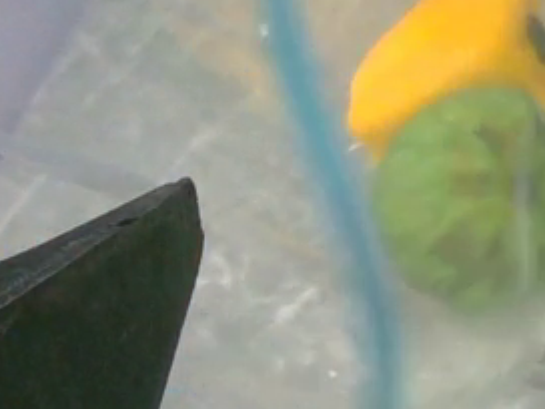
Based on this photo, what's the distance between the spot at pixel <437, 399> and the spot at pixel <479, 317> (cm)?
Approximately 4.3 cm.
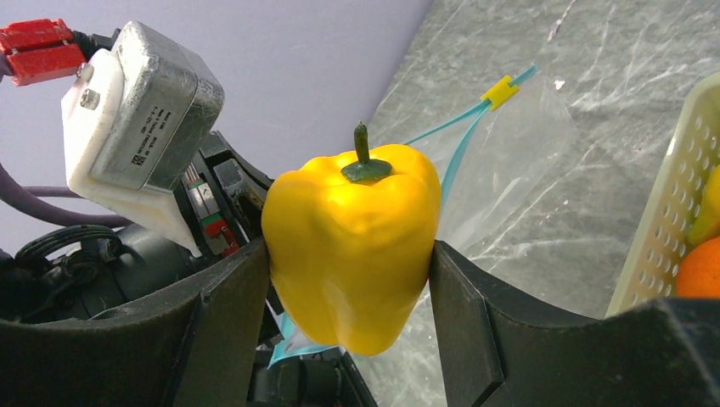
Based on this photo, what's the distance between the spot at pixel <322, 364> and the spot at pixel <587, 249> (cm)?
Approximately 36.0 cm.
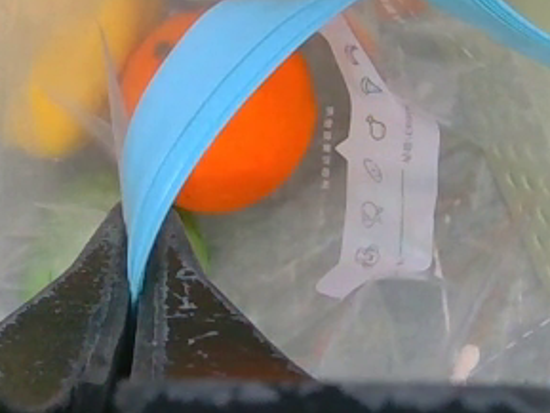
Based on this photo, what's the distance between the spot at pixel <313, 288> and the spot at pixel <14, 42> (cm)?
Approximately 17.0 cm.
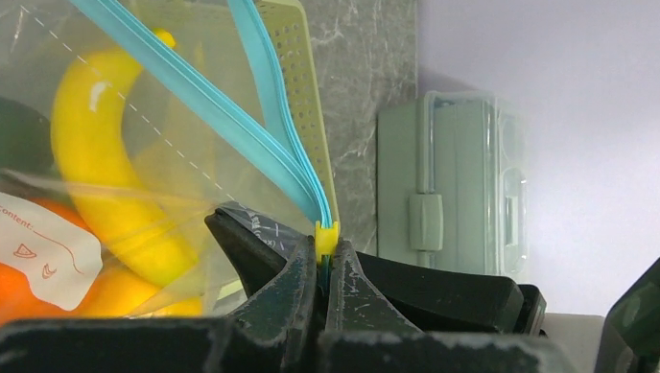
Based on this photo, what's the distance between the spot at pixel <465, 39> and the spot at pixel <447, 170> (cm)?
Approximately 36.1 cm.
